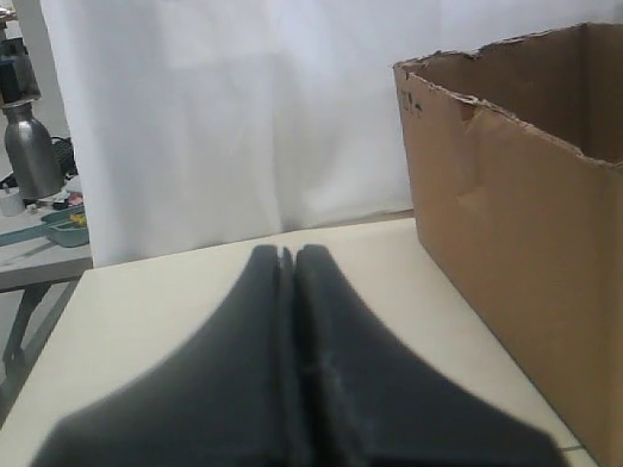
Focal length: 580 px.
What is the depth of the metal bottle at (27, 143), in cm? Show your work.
Real size: about 16.8 cm
Endpoints: (15, 103), (45, 197)
Apparent size = sqrt((45 - 15)^2 + (197 - 103)^2) = 99 px
Depth = focal length * real size / apparent size = 580 * 16.8 / 99 = 98.4 cm
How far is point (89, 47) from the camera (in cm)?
61.0
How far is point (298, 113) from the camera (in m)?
0.664
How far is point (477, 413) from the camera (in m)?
0.060
